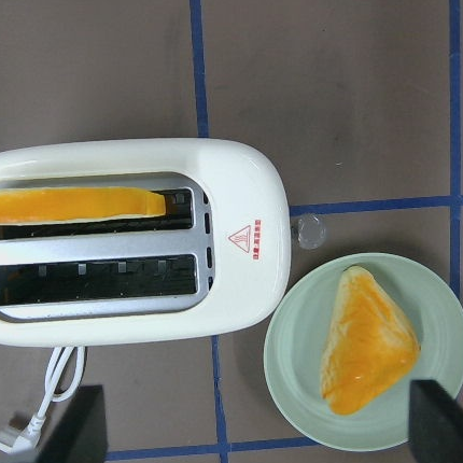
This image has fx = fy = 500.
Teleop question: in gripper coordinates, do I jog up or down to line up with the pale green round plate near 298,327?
It's down.
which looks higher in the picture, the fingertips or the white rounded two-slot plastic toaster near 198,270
The white rounded two-slot plastic toaster near 198,270 is higher in the picture.
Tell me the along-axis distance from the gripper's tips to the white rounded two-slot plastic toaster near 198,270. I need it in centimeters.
Estimated 15.9 cm.
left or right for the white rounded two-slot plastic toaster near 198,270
Should be left.
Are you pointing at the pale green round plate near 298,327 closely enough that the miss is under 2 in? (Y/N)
N
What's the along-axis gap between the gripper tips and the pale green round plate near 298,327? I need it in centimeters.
32.3 cm from the fingertips.
